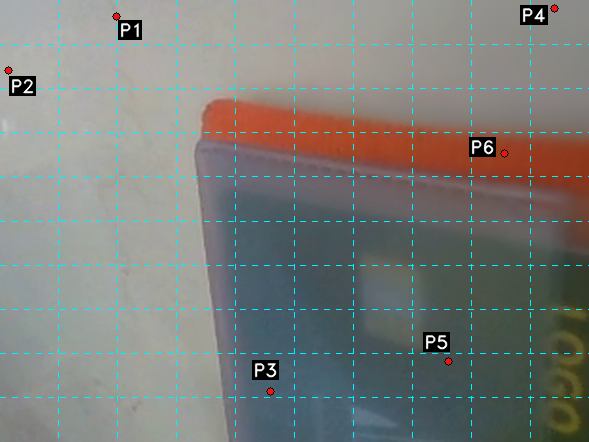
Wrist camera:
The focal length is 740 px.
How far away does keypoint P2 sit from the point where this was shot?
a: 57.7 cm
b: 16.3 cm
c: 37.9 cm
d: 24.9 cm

b: 16.3 cm

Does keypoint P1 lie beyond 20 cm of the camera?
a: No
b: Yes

a: No

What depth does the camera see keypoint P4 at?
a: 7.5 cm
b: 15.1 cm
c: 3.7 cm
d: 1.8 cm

a: 7.5 cm

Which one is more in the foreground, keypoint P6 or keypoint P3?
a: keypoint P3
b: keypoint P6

b: keypoint P6

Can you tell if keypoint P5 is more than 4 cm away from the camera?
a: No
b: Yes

b: Yes

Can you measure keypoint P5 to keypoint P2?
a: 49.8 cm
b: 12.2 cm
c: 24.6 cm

b: 12.2 cm

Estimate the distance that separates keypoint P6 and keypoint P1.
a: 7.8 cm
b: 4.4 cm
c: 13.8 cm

a: 7.8 cm

